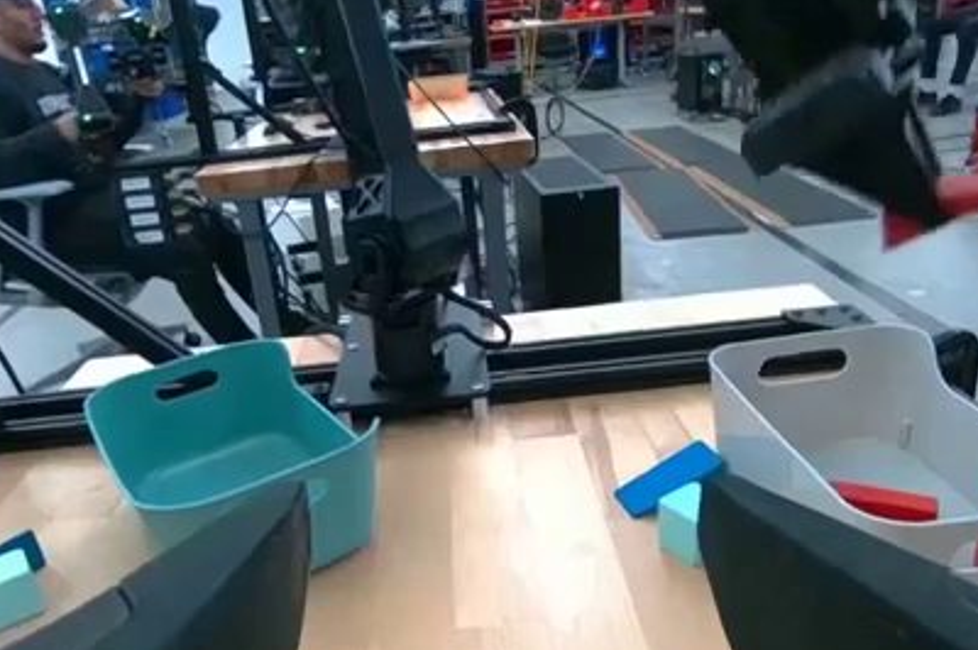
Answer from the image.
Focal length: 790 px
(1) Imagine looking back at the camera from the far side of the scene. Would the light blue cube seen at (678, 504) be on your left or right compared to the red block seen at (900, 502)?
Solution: Right
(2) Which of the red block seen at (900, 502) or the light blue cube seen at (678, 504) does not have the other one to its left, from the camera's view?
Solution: The light blue cube
